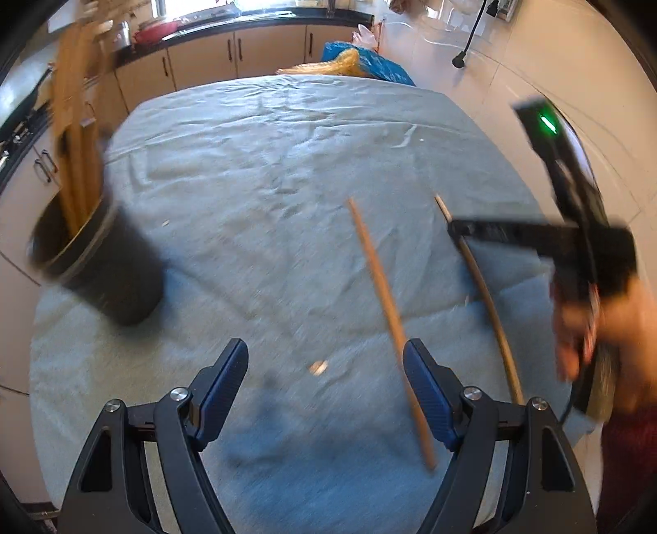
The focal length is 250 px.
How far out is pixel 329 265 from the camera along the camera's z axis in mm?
198

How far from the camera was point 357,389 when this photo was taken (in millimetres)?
156

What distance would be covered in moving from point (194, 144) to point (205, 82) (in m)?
1.237

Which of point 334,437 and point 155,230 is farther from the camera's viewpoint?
point 155,230

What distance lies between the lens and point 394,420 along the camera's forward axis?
0.147 m

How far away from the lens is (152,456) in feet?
0.366

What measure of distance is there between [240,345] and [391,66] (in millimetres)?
954

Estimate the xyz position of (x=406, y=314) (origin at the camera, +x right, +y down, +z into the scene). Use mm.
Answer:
(62, 30, 186)

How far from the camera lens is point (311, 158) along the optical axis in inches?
10.14

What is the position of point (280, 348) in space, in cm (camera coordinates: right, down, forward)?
(-3.1, 5.0, 16.5)

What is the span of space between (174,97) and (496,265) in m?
0.596

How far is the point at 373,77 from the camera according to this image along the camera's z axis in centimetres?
67.6

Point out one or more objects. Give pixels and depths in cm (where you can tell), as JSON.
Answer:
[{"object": "cloth", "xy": [267, 164], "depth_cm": 24.8}, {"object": "black holder", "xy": [98, 263]}]

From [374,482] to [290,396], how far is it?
0.280 feet

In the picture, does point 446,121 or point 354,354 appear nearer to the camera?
point 354,354

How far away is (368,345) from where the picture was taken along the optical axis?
17.2 cm

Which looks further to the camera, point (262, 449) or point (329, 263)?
point (329, 263)

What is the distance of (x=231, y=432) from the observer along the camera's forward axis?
133 mm
